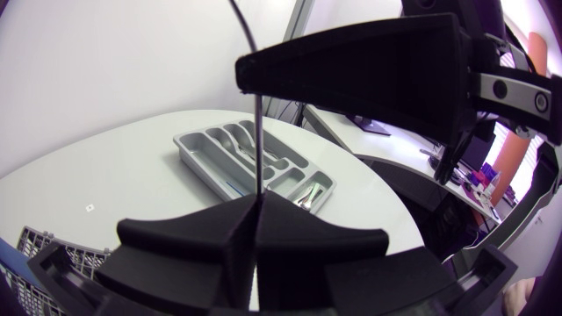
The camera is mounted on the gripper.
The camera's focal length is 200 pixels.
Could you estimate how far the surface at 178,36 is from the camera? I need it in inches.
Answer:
about 21.8 in
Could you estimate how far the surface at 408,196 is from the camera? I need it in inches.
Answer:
about 71.8 in
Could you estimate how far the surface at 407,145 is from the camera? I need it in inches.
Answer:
about 50.2 in
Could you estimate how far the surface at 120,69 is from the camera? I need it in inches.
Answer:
about 17.0 in
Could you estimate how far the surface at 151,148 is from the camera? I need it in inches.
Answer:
about 18.4 in
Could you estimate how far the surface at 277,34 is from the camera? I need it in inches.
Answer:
about 40.1 in
